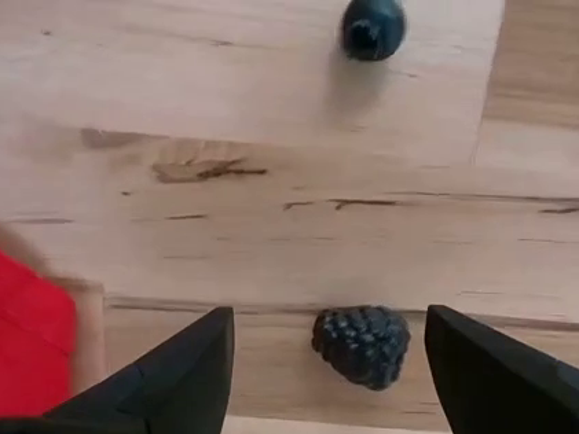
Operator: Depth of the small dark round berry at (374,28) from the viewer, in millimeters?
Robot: 100 millimeters
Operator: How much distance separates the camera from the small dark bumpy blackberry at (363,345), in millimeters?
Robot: 118 millimeters
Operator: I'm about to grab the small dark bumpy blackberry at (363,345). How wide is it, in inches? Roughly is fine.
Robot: 1 inch
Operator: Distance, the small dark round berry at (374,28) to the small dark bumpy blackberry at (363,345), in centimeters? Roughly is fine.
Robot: 8 centimeters
